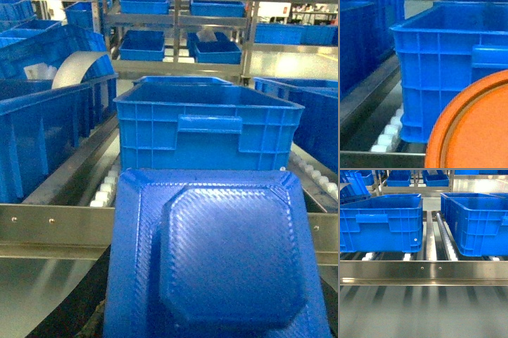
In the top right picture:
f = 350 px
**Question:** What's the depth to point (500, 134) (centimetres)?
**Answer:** It's 6.5 centimetres away.

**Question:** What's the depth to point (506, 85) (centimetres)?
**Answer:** Estimated at 6.9 centimetres.

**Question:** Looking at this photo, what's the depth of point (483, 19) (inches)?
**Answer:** Around 33.3 inches.

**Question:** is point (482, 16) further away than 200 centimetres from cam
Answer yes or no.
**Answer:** No.

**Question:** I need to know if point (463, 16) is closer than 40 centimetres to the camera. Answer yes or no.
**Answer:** No.

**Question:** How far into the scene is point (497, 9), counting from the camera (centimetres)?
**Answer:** 83.6 centimetres or so.

